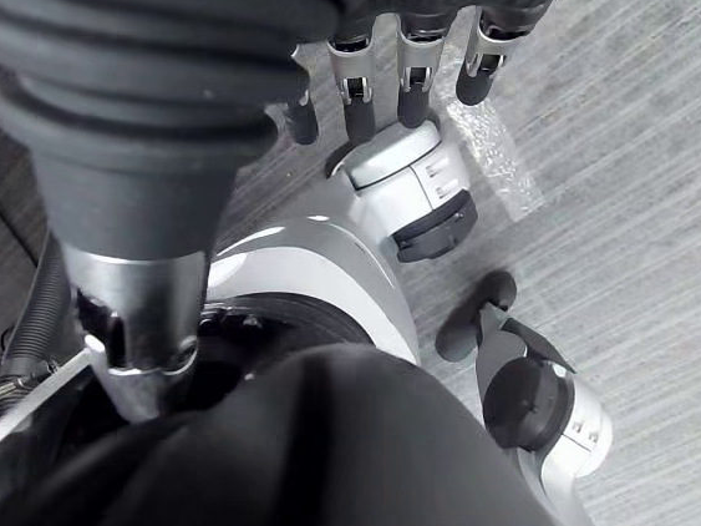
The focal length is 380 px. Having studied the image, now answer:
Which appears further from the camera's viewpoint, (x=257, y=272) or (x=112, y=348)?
(x=257, y=272)

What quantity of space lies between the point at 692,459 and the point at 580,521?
55.7 cm

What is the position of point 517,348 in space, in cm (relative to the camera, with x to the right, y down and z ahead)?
(20.1, 10.3, 45.4)

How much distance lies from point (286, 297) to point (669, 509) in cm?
94.7

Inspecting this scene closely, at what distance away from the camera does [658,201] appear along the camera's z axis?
0.589m

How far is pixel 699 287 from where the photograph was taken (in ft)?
2.008

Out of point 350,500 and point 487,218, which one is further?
point 487,218

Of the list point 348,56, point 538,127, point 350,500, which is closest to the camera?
point 350,500

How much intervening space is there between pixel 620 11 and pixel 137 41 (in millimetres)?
728

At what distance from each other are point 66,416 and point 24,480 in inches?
0.74

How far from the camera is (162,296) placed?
6.9 cm

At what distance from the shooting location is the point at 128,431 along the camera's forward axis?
0.084m

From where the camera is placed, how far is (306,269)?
0.632 feet

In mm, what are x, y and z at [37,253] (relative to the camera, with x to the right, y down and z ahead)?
(-589, -17, 700)

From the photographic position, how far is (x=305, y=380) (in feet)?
0.296

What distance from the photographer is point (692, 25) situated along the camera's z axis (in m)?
0.535

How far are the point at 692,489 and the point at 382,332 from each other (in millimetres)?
888

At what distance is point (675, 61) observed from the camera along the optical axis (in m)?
0.547

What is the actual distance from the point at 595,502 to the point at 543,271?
0.481 metres

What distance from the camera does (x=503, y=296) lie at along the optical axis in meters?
0.636

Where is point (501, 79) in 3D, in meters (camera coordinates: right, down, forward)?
(0.226, -0.275, 0.571)

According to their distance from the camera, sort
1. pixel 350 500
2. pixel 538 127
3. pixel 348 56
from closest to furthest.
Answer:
pixel 350 500 < pixel 348 56 < pixel 538 127
